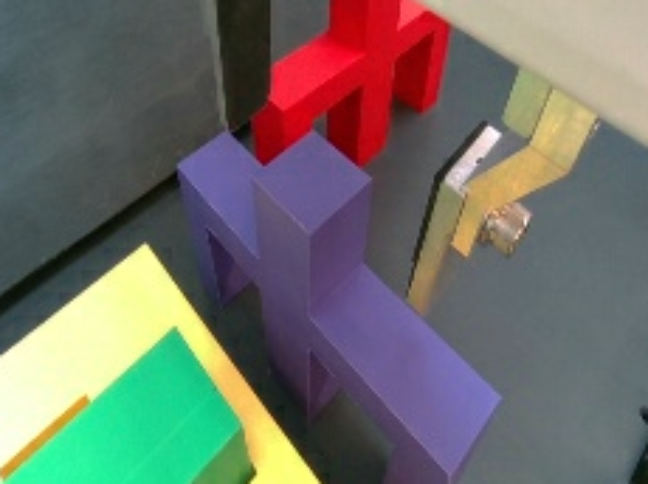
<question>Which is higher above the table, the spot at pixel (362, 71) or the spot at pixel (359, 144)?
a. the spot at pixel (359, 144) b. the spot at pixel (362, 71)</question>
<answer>b</answer>
